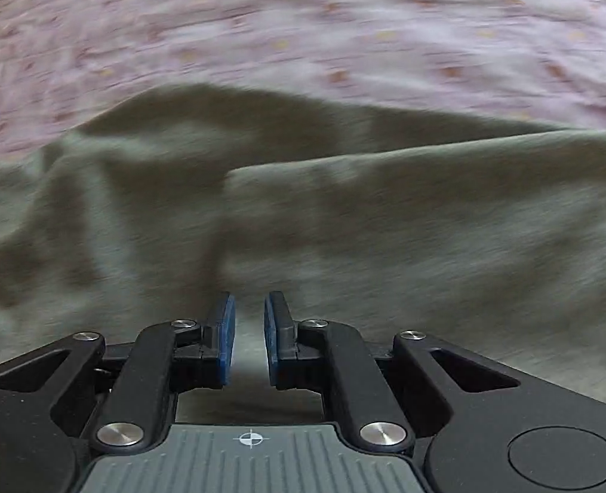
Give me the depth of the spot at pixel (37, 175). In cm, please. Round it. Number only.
28
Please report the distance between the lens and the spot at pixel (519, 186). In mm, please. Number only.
222
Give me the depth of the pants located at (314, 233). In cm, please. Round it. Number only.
23
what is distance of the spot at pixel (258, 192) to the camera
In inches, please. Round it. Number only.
9
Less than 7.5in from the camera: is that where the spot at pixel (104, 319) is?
No
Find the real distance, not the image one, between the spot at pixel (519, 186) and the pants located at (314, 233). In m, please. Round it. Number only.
0.12
